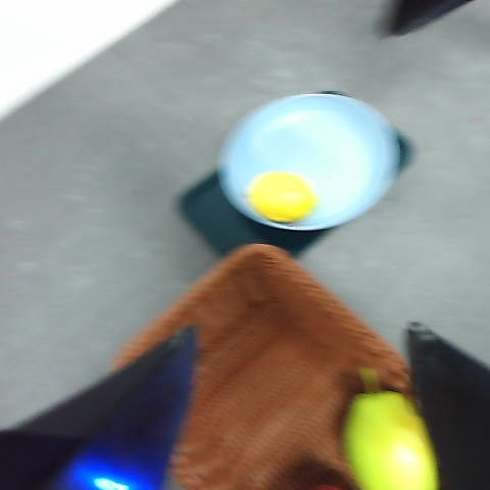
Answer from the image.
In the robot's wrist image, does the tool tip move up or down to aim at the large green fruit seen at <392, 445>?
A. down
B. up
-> A
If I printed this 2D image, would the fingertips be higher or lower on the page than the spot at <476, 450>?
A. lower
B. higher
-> B
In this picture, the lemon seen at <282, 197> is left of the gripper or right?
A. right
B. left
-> B
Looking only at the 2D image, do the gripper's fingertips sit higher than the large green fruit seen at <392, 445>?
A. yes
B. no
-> A
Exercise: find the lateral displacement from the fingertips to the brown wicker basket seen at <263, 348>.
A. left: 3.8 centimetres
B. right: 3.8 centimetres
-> A
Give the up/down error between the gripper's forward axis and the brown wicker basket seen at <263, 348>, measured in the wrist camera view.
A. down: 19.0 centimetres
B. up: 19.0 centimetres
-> A
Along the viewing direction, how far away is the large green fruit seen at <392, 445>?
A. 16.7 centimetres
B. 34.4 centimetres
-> B
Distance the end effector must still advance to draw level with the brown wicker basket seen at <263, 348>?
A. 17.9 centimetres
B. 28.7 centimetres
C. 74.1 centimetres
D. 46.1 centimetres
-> B
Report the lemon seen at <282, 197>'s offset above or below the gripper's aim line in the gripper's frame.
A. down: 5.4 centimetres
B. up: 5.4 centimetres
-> A
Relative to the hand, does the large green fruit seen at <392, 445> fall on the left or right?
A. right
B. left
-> A
